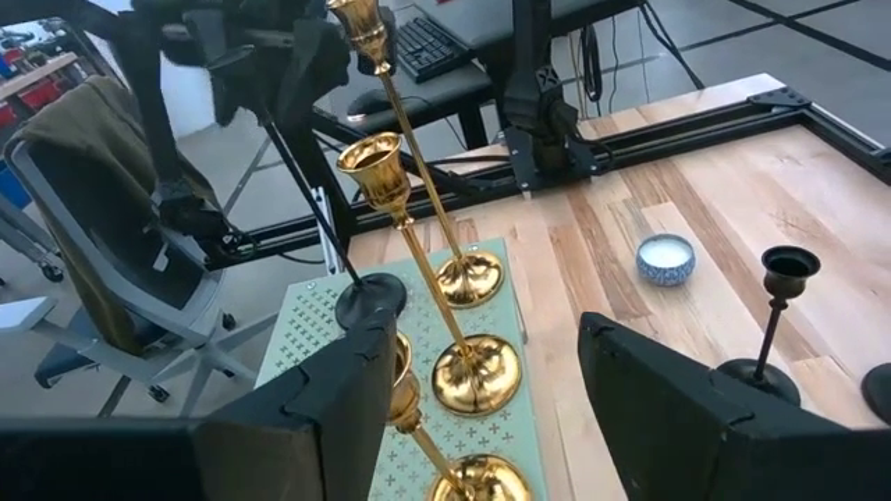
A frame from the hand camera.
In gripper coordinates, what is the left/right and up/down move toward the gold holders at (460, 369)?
Shift 0.002 meters left and 0.134 meters down.
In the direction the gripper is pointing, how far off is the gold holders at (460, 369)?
0.174 meters ahead.
